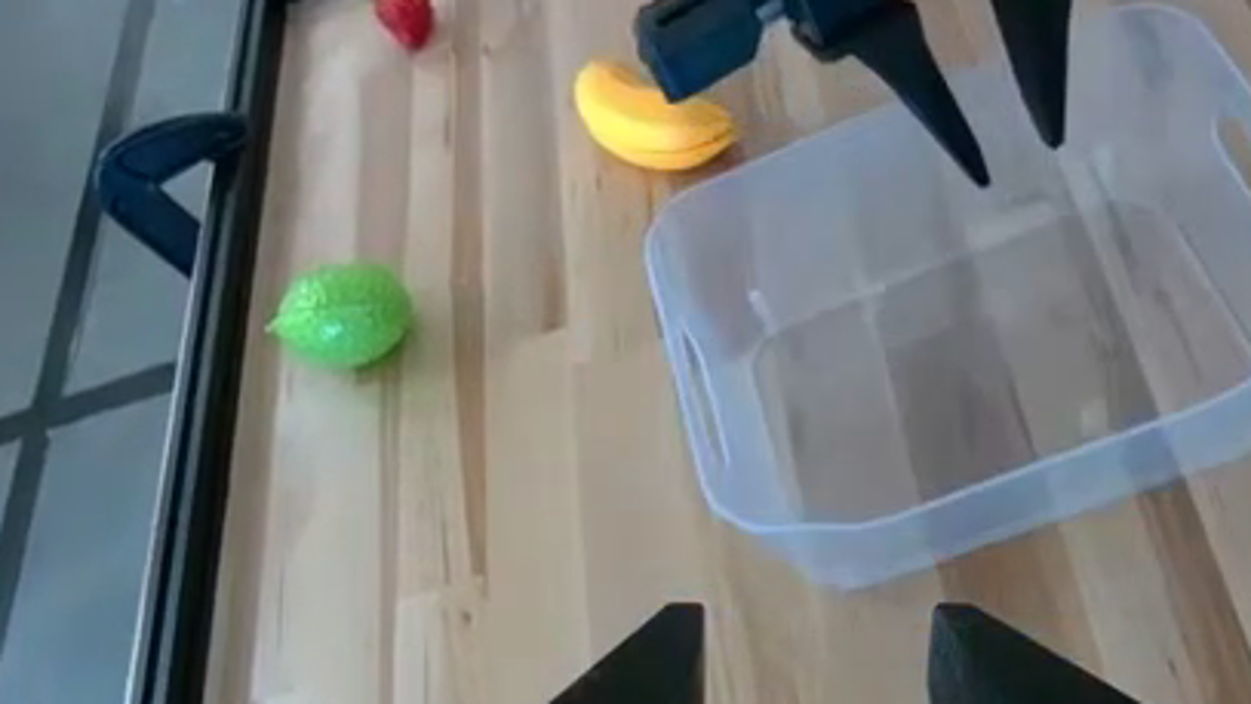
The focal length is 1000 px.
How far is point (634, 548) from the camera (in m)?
0.38
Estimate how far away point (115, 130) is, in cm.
241.8
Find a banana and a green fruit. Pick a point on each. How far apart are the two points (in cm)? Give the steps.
Banana: at (665, 136), depth ≈ 45.7 cm
Green fruit: at (345, 321), depth ≈ 44.6 cm
Gap in the image plane ≈ 16.7 cm
Depth gap = 45.7 - 44.6 = 1.1 cm
Total distance = sqrt(gap in the image plane^2 + depth gap^2) = sqrt(16.7^2 + 1.1^2) = 16.7 cm
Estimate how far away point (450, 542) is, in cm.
40.8
